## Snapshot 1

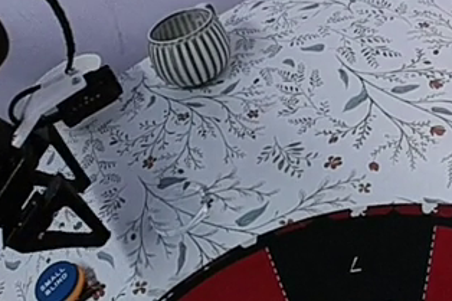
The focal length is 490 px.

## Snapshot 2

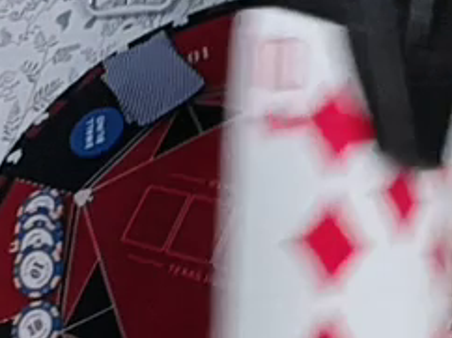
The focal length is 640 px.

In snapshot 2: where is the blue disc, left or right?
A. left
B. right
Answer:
A
